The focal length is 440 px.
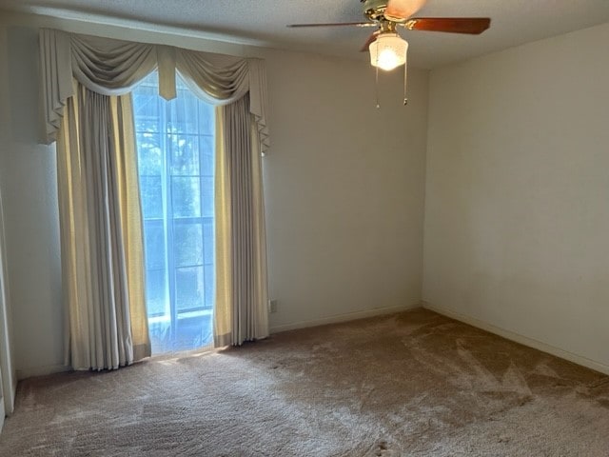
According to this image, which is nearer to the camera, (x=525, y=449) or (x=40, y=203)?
(x=525, y=449)

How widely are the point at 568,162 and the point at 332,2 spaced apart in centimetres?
215

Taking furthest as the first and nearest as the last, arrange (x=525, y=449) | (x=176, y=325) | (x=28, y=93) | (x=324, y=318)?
1. (x=324, y=318)
2. (x=176, y=325)
3. (x=28, y=93)
4. (x=525, y=449)

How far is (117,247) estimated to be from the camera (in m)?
3.17

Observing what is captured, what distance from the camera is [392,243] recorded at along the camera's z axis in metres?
4.55

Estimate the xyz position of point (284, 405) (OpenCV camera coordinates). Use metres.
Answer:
(-0.12, 1.10, 2.77)

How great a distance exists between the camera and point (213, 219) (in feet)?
11.8

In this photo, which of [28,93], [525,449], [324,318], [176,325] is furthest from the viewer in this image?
[324,318]

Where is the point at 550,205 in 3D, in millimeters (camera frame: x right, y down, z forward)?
(1950, -185, 3508)

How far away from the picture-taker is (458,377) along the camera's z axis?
314 cm

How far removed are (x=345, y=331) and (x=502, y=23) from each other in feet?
9.03

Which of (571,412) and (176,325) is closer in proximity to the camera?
(571,412)

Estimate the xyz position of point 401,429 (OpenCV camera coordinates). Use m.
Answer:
(0.55, 1.14, 2.50)

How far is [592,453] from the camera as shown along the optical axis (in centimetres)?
230

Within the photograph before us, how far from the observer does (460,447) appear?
2.34 metres

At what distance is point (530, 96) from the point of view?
360cm

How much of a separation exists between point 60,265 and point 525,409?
3.23 metres

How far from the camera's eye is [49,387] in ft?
9.72

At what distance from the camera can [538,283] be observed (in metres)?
3.64

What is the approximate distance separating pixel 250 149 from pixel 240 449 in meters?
2.21

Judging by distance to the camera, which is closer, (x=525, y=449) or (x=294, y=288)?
(x=525, y=449)

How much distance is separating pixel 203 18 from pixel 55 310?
230cm

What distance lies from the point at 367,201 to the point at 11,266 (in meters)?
2.99
